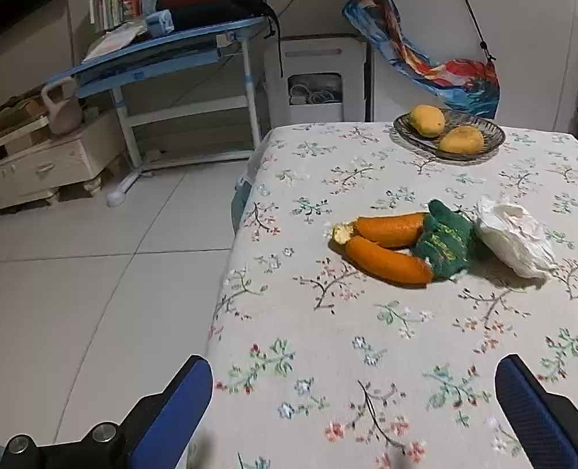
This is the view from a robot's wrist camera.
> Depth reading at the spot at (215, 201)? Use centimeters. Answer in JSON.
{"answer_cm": 124.3}
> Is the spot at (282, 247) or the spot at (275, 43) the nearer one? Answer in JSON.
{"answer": "spot at (282, 247)"}
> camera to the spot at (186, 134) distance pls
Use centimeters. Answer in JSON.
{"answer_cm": 157.7}
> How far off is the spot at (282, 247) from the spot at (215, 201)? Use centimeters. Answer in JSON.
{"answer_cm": 99.0}
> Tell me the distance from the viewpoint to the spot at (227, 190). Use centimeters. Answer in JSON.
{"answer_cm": 128.7}
